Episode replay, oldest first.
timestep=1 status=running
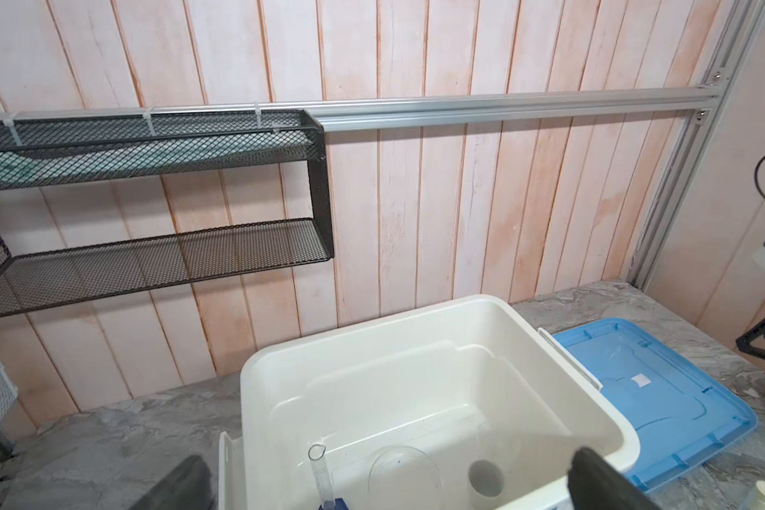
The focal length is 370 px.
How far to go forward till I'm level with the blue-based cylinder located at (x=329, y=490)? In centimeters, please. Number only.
18.5
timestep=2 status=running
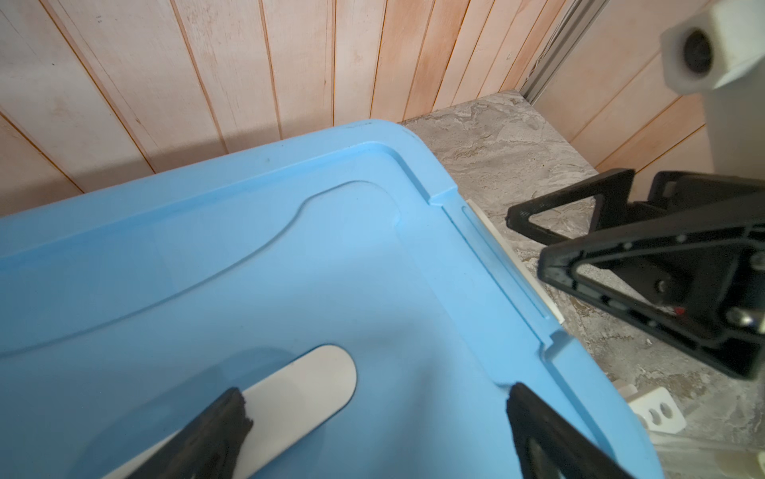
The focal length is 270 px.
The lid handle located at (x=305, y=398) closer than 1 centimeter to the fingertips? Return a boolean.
False
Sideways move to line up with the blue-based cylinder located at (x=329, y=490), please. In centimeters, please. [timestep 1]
5.9 left
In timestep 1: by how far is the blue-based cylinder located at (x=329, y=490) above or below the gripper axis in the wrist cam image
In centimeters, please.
28.8 down
